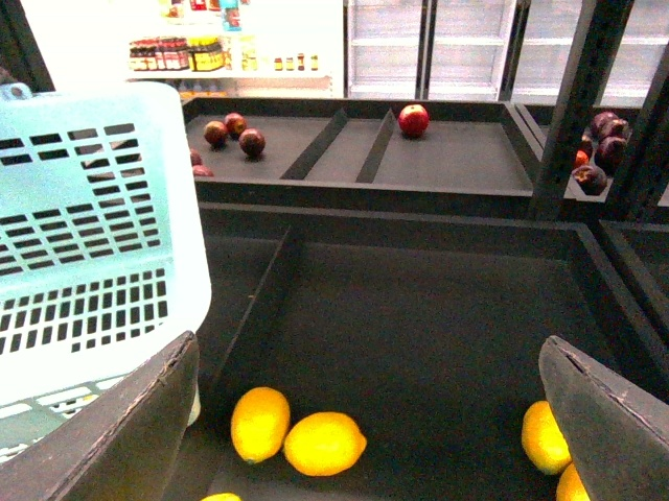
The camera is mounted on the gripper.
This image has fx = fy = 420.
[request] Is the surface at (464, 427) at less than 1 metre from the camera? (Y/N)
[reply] Y
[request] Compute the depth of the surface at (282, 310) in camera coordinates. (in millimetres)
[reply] 716 millimetres
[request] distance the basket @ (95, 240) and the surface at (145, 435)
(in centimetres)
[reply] 41.6 centimetres
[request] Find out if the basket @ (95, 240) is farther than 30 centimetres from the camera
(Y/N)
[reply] Y
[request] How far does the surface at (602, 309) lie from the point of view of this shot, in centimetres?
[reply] 66.7 centimetres
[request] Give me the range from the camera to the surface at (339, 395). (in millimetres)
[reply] 563 millimetres
